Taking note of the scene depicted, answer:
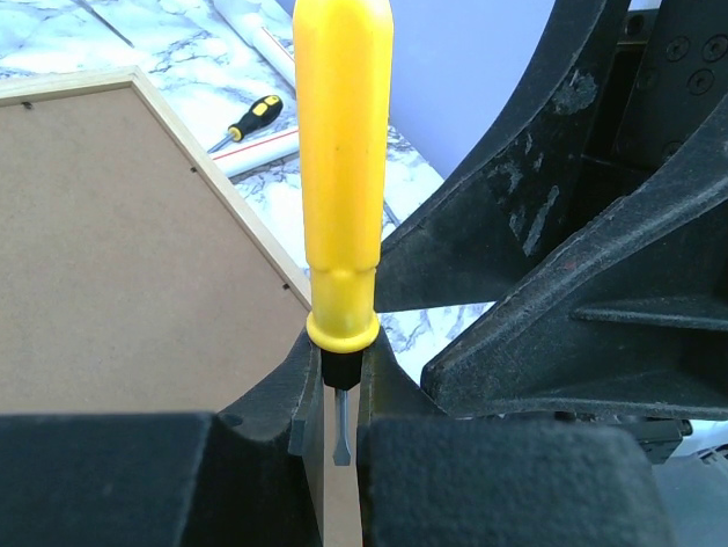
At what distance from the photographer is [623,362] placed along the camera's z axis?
0.108 metres

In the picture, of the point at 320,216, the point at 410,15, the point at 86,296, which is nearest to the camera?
the point at 320,216

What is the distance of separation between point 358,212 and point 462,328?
1.412 ft

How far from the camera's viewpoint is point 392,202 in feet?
1.821

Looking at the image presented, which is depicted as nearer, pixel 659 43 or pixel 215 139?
pixel 659 43

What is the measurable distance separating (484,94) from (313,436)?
2.003ft

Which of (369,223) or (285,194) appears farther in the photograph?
(285,194)

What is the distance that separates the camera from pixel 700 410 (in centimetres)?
10.6

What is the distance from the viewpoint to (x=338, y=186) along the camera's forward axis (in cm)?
8.5

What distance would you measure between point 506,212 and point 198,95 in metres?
0.433

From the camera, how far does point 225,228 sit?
363 mm

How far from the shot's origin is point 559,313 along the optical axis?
0.093 metres

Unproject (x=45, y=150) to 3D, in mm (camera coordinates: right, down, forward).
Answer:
(-217, -84, 309)

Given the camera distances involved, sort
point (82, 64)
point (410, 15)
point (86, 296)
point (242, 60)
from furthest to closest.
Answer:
point (410, 15) → point (242, 60) → point (82, 64) → point (86, 296)

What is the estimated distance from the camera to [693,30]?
117 millimetres

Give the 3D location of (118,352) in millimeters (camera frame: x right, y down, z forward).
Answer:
(-150, 49, 277)

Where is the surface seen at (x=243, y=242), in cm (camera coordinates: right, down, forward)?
(-9.7, -2.5, 36.7)

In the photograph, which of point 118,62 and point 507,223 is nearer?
point 507,223

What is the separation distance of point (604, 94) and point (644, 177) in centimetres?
3.1

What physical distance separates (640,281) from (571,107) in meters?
0.063

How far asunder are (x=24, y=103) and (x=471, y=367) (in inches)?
14.42

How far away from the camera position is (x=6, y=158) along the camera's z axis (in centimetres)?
29.1

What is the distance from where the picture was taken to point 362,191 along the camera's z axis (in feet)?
0.285
